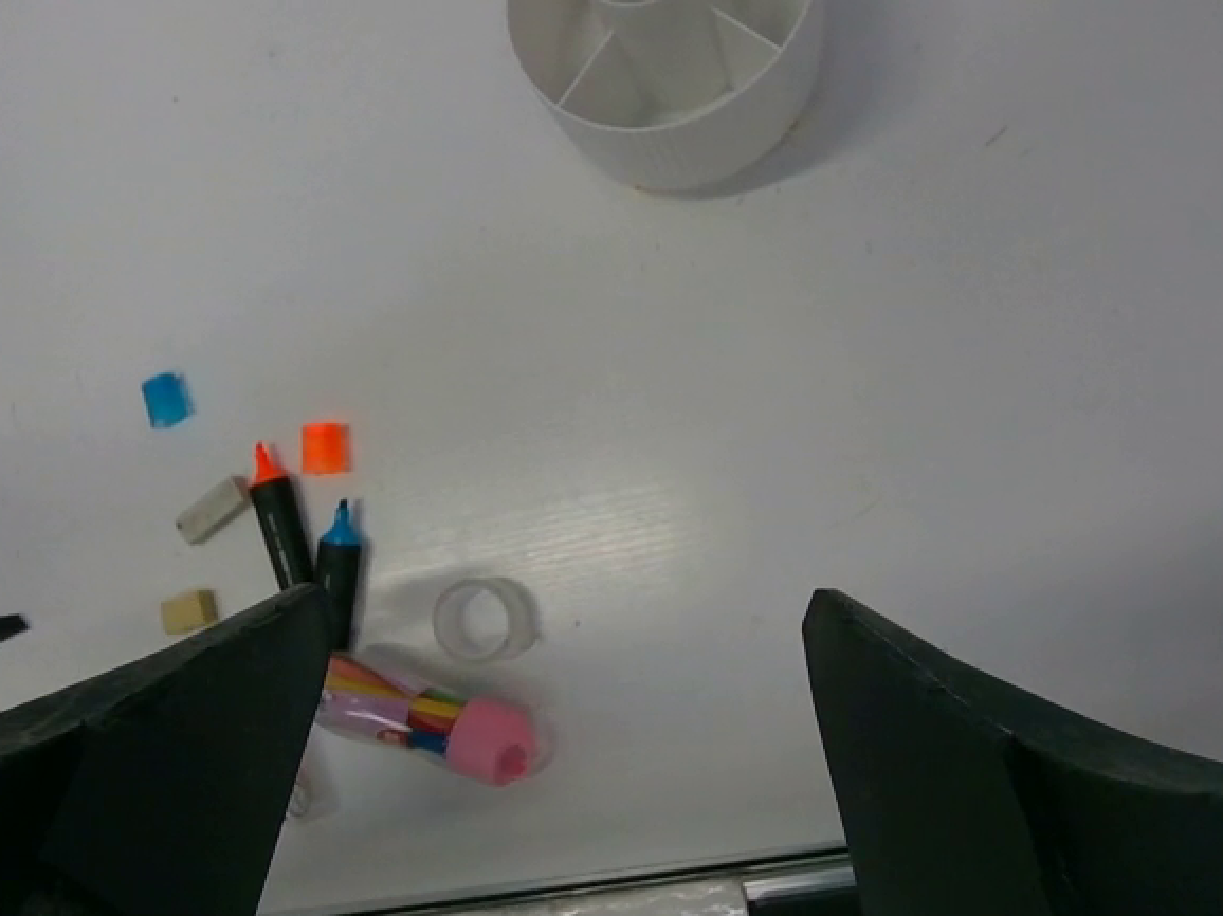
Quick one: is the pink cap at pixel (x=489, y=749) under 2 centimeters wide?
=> no
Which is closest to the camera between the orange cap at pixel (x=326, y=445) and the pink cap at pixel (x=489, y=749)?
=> the pink cap
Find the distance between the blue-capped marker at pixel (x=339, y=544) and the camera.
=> 0.498 meters
